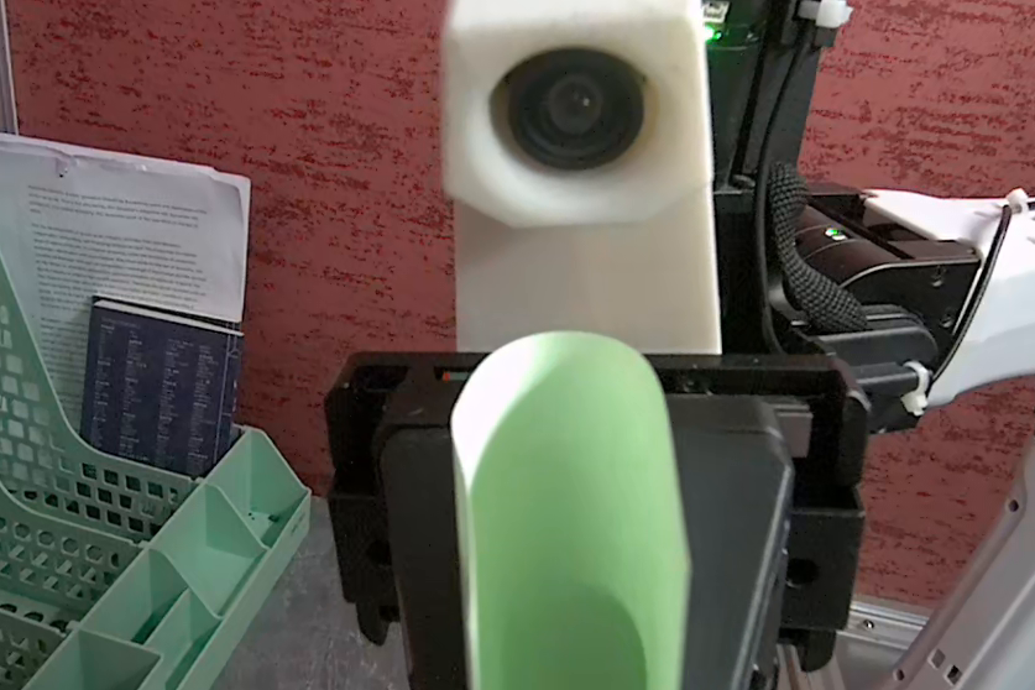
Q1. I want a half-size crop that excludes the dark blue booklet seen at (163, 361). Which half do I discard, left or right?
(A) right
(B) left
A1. (B)

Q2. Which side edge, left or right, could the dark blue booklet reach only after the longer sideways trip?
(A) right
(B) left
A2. (A)

